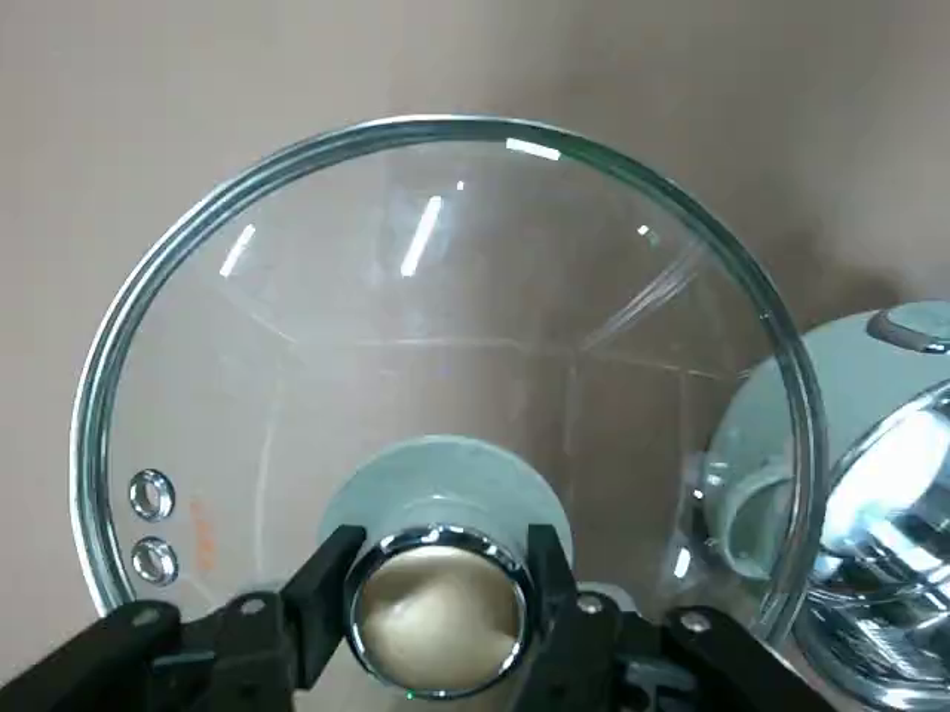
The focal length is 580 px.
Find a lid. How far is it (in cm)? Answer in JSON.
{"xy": [566, 344], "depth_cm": 34.8}
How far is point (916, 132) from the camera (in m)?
0.387
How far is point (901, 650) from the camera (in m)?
0.381
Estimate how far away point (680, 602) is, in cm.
42.6
